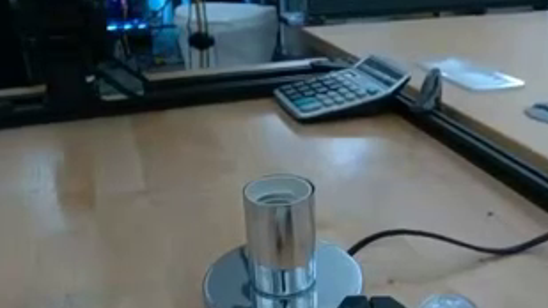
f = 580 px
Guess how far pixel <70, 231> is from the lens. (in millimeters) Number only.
449
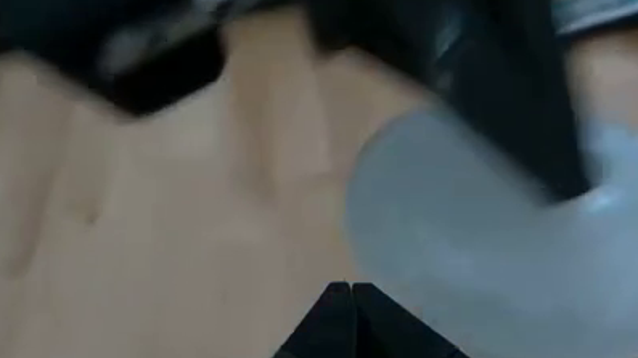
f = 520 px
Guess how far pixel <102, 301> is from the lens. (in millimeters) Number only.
323
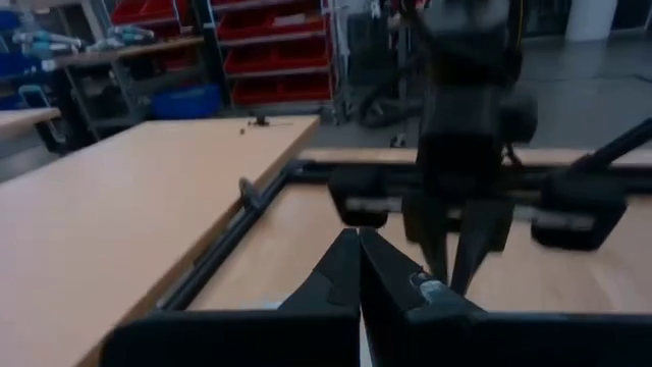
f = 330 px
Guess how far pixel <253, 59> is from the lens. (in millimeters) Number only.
3180
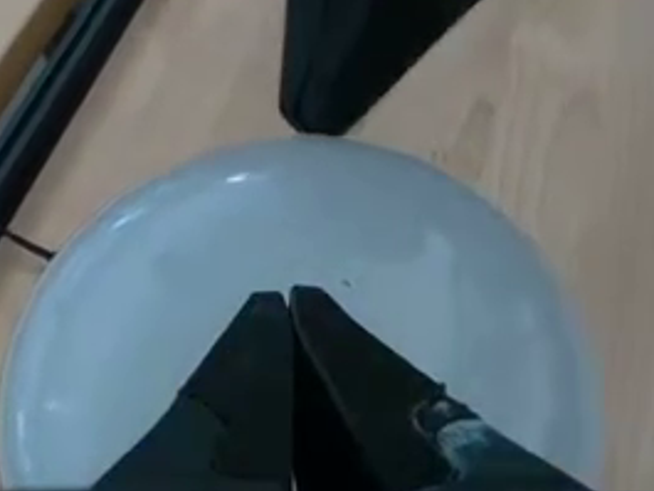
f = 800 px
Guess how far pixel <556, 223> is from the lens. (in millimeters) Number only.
310
